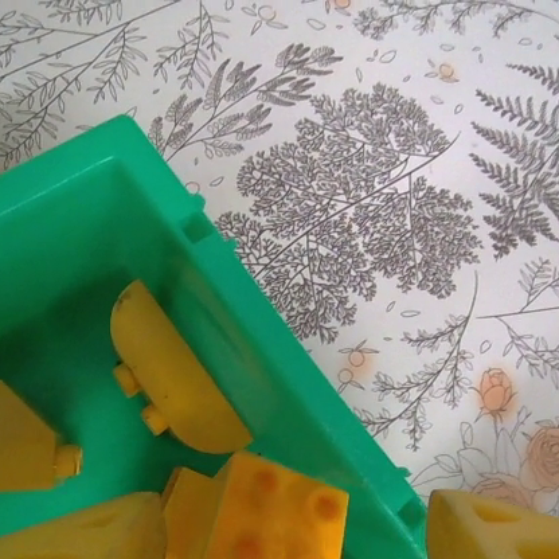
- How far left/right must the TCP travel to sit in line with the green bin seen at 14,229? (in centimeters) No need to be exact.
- The side offset from the fingertips to the green bin seen at 14,229 works out to 7 centimeters left.
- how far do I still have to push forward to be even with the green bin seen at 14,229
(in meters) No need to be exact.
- The fingertips would draw even with the green bin seen at 14,229 after a forward move of 0.05 meters.
